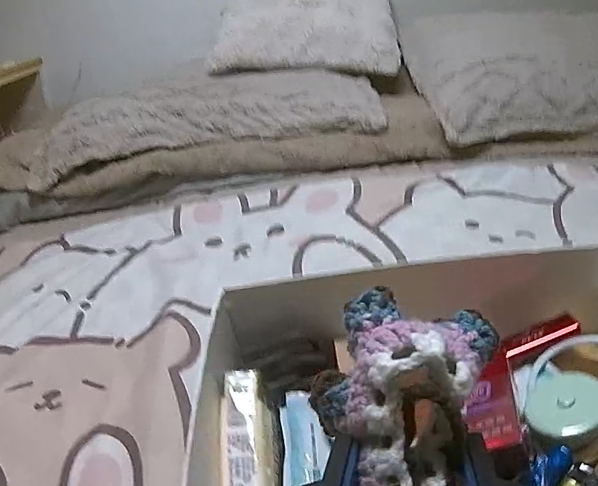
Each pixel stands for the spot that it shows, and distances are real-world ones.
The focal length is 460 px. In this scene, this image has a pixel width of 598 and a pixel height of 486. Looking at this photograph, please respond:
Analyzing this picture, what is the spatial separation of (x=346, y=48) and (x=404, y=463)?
2.920ft

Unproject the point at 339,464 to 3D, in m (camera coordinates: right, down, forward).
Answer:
(0.008, 0.051, 0.097)

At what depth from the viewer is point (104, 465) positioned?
315 mm

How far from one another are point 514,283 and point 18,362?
50.7cm

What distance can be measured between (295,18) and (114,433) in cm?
81.0

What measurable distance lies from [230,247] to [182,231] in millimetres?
103

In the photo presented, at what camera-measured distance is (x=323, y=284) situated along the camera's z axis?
29.3 centimetres

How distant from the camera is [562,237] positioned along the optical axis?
509 millimetres

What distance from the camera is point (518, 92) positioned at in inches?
30.21

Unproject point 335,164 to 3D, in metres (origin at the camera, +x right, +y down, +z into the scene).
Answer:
(0.059, -0.134, 0.772)

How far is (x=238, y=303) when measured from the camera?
29.4 cm

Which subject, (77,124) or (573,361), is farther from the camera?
(77,124)

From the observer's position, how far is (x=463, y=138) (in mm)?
768

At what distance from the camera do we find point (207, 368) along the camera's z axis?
0.772 ft

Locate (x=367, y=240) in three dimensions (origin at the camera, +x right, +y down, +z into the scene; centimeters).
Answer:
(8.3, -0.3, 55.1)

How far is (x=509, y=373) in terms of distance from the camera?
238 millimetres

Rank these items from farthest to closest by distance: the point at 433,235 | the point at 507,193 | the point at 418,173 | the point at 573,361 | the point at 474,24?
the point at 474,24
the point at 418,173
the point at 507,193
the point at 433,235
the point at 573,361

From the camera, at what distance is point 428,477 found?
0.316 feet

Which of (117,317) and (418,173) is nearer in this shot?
(117,317)

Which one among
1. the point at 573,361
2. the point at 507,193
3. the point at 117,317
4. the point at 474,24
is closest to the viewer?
the point at 573,361

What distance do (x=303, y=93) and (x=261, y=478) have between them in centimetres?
73.4

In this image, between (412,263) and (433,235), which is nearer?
(412,263)

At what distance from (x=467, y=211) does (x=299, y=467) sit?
461mm
